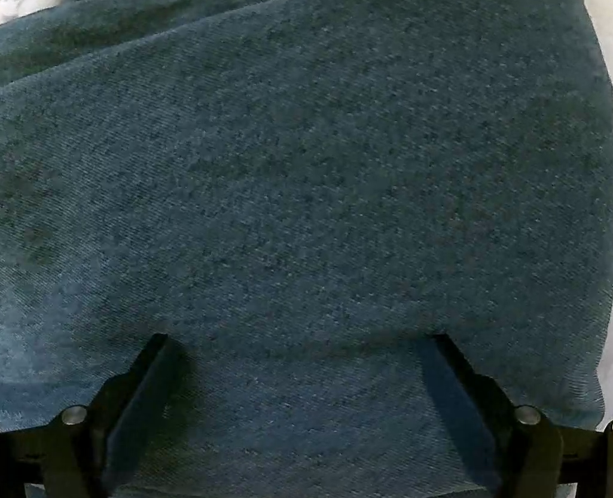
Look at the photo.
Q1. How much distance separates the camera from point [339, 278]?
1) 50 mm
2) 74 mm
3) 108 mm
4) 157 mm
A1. 3

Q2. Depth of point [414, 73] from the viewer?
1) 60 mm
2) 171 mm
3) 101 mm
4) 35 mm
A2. 3

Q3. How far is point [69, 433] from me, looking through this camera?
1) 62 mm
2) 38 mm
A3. 1

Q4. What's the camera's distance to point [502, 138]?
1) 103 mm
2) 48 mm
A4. 1

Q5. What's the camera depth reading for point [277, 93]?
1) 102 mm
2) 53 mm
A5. 1

